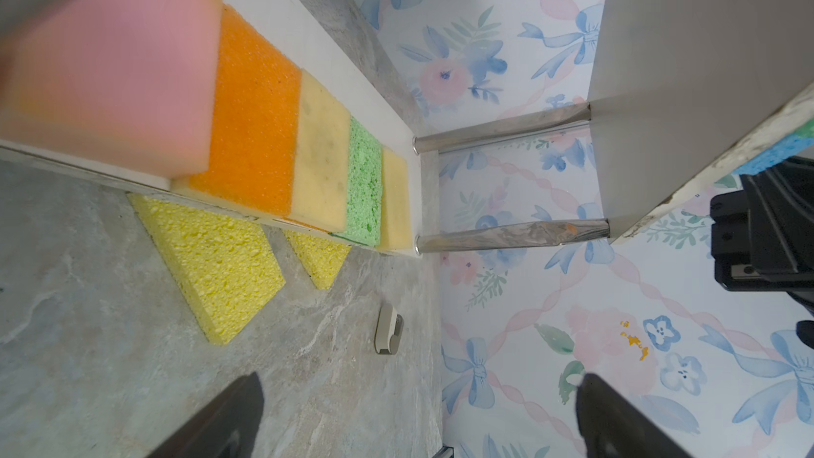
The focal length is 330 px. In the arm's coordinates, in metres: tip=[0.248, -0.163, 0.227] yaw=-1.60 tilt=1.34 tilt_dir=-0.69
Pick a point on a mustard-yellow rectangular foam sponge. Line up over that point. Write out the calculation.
Mustard-yellow rectangular foam sponge: pixel (323, 141)
Where the gripper would land: (27, 373)
Error right in the picture ≈ 0.093 m
Error up in the picture ≈ 0.164 m
Picture right, in the arm's axes = (cos(yaw), sin(yaw)) = (cos(-1.60), sin(-1.60)) = (-0.029, -1.000)
Picture up, in the arm's axes = (-sin(yaw), cos(yaw)) = (1.000, -0.029)
Move = error right * picture right + error up * picture up = 0.093 * (-0.029, -1.000) + 0.164 * (1.000, -0.029) = (0.161, -0.098) m
Target = tip + move = (0.248, -0.163) + (0.161, -0.098) = (0.409, -0.261) m
Length of the move = sqrt(0.161^2 + (-0.098)^2) = 0.188 m
Lined up before the move (within 0.02 m)? 0.188 >= 0.02, so no
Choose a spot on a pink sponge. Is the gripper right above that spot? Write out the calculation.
Pink sponge: pixel (98, 89)
Where the gripper would land: (27, 373)
Error right in the picture ≈ -0.051 m (measured in the arm's xy plane; from this camera angle, the point appears right of the landing spot)
Error up in the picture ≈ 0.100 m
Picture right, in the arm's axes = (cos(yaw), sin(yaw)) = (cos(-1.60), sin(-1.60)) = (-0.029, -1.000)
Picture up, in the arm's axes = (-sin(yaw), cos(yaw)) = (1.000, -0.029)
Move = error right * picture right + error up * picture up = -0.051 * (-0.029, -1.000) + 0.100 * (1.000, -0.029) = (0.101, 0.048) m
Target = tip + move = (0.248, -0.163) + (0.101, 0.048) = (0.349, -0.115) m
Length of the move = sqrt(0.101^2 + 0.048^2) = 0.112 m
Lined up (within 0.02 m)? 0.112 >= 0.02, so no
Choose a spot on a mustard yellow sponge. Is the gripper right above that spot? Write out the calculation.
Mustard yellow sponge: pixel (323, 253)
Where the gripper would land: (27, 373)
Error right in the picture ≈ 0.201 m
Error up in the picture ≈ 0.105 m
Picture right, in the arm's axes = (cos(yaw), sin(yaw)) = (cos(-1.60), sin(-1.60)) = (-0.029, -1.000)
Picture up, in the arm's axes = (-sin(yaw), cos(yaw)) = (1.000, -0.029)
Move = error right * picture right + error up * picture up = 0.201 * (-0.029, -1.000) + 0.105 * (1.000, -0.029) = (0.099, -0.204) m
Target = tip + move = (0.248, -0.163) + (0.099, -0.204) = (0.347, -0.367) m
Length of the move = sqrt(0.099^2 + (-0.204)^2) = 0.227 m
Lined up (within 0.02 m)? 0.227 >= 0.02, so no
